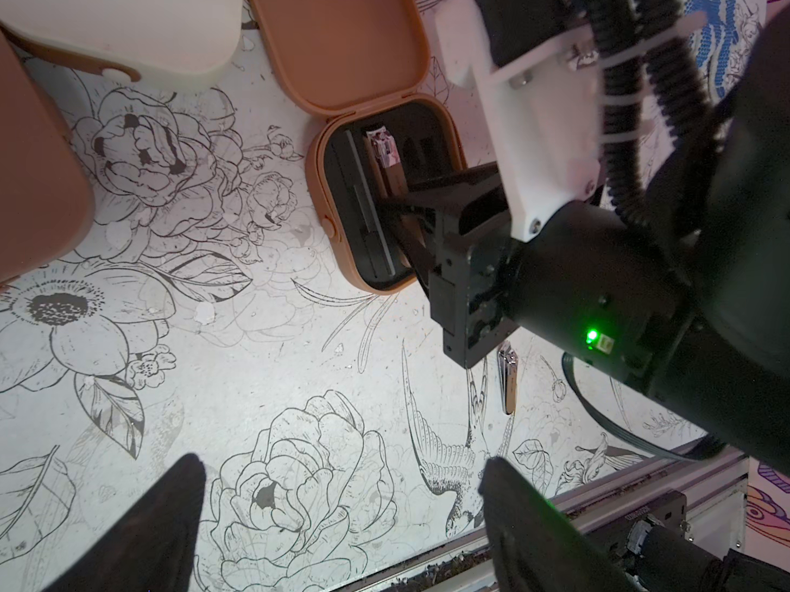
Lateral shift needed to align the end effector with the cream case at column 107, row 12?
Probably 10.3 cm left.
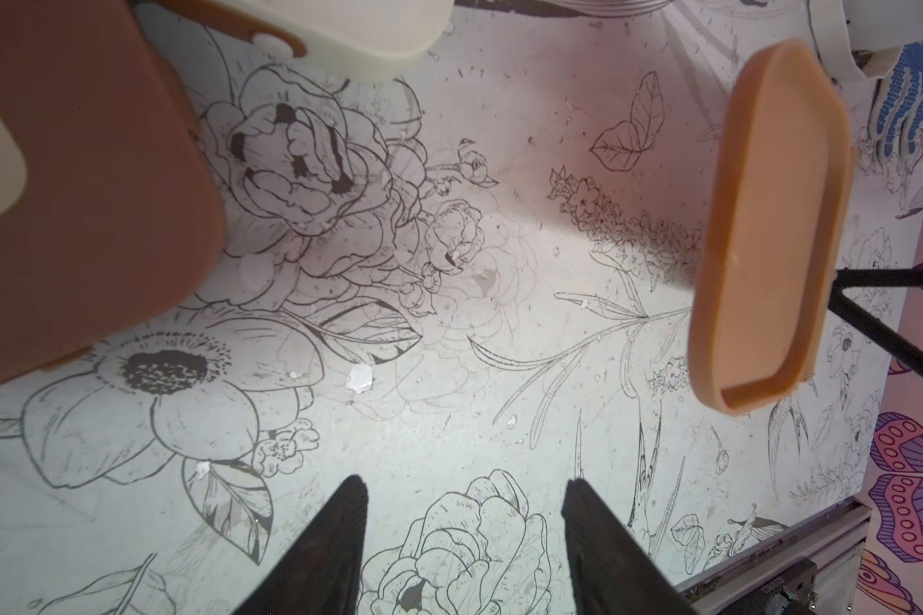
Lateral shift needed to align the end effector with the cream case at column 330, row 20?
Probably 4.3 cm left.
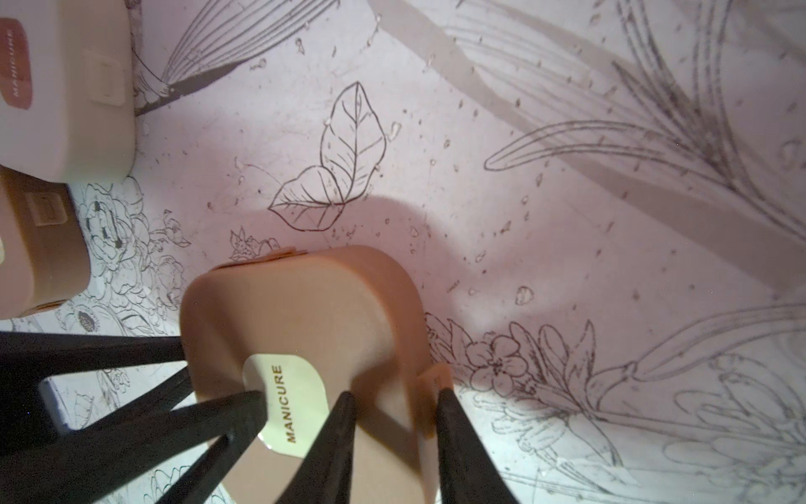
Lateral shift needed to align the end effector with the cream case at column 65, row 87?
Probably 16.0 cm left.
